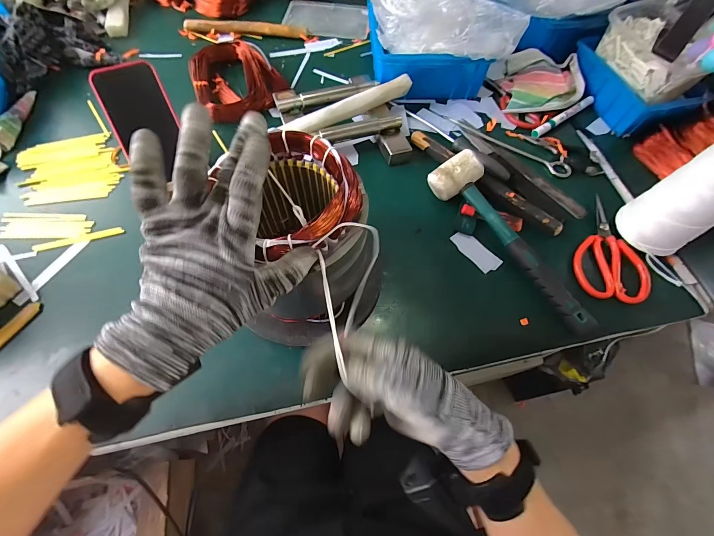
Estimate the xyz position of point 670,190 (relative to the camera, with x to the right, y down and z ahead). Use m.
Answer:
(0.393, -0.097, 0.415)

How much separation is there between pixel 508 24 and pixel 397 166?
10.09 inches

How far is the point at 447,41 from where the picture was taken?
52.1 cm

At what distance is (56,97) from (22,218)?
288mm

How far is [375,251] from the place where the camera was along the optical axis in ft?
1.13

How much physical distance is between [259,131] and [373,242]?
15.0cm

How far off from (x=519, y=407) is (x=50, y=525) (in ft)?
4.06

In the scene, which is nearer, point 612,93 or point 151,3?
point 612,93

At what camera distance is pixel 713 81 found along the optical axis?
521mm

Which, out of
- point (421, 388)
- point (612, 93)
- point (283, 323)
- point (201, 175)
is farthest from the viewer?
point (612, 93)

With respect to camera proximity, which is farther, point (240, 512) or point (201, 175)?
point (240, 512)

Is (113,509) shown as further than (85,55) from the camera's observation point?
Yes

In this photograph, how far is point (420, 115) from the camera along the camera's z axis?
585 mm

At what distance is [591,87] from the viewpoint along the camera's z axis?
57.7 cm

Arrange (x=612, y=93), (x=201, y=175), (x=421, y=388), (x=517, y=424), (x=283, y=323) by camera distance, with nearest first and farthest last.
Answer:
1. (x=201, y=175)
2. (x=421, y=388)
3. (x=283, y=323)
4. (x=612, y=93)
5. (x=517, y=424)

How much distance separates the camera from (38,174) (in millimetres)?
494

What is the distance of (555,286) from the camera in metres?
0.42

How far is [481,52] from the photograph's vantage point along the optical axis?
19.96 inches

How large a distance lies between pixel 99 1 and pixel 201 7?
0.618ft

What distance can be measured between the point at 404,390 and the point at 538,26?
0.68 metres

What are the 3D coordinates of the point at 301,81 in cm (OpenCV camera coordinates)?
(-10.5, -35.2, 62.6)

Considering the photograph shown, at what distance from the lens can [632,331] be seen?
1.407ft

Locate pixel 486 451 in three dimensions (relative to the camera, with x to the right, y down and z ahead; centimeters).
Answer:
(9.7, 13.7, 24.8)
